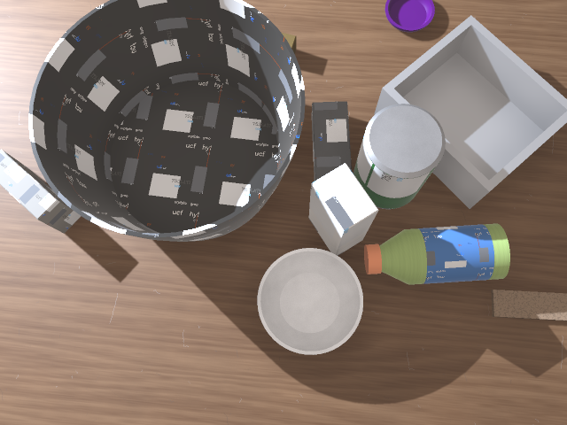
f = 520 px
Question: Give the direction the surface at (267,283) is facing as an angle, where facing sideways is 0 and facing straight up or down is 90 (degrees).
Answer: Approx. 32 degrees.

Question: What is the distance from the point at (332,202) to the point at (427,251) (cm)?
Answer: Approx. 11.8 cm.

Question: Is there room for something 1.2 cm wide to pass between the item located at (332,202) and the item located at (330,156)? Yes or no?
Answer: No.

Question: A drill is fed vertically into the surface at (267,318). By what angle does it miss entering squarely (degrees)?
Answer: Approx. 57 degrees.

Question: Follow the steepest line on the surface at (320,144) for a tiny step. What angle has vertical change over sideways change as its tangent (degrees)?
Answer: Approx. 0 degrees.

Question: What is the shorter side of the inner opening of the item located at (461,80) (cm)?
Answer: Approx. 11.5 cm.

